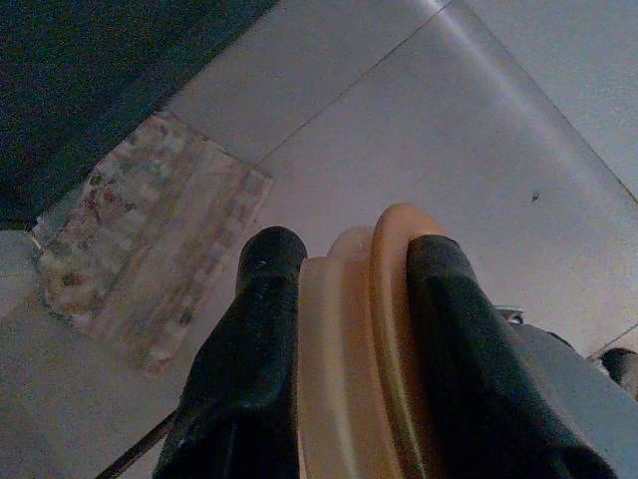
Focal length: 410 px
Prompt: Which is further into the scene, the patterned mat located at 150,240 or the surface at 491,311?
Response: That's the patterned mat located at 150,240.

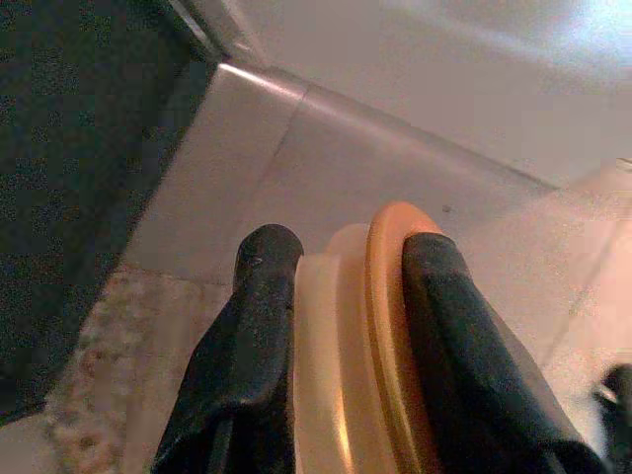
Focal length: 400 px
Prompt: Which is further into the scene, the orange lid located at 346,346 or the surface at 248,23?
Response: That's the surface at 248,23.

